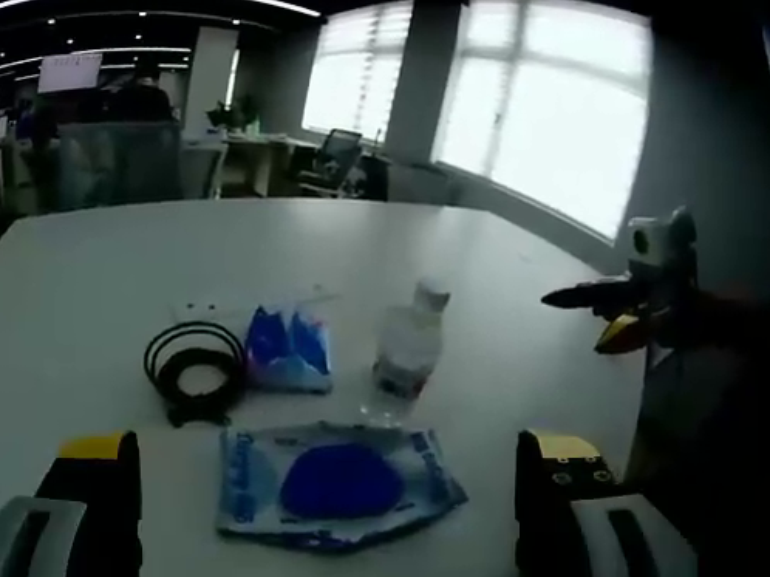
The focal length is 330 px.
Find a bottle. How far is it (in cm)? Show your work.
Position in the image: (408, 356)
Edges: (381, 333), (441, 342)
Apparent size = √((441 − 381)² + (342 − 333)²) = 61 px
Real size ≈ 5.8 cm
Distance from the camera = focal length × real size / apparent size = 330 × 5.8 / 61 = 31.4 cm
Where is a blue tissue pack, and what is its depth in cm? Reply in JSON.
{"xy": [313, 488], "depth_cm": 25.4}
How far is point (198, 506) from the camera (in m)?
0.221
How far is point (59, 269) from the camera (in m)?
0.477
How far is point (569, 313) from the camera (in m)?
0.684
